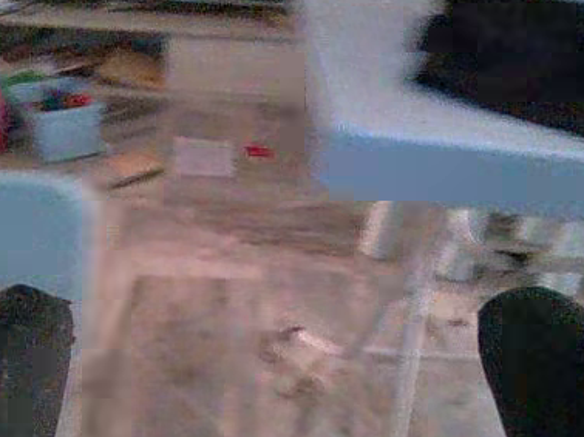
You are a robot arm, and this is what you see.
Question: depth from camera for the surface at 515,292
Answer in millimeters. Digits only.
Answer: 97

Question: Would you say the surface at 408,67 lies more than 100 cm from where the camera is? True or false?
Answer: false

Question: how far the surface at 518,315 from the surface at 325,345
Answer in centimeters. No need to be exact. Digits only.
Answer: 121

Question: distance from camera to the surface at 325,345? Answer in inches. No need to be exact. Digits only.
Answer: 50

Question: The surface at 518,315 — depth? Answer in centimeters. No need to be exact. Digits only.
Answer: 9

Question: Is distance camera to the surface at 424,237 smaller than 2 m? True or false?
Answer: true

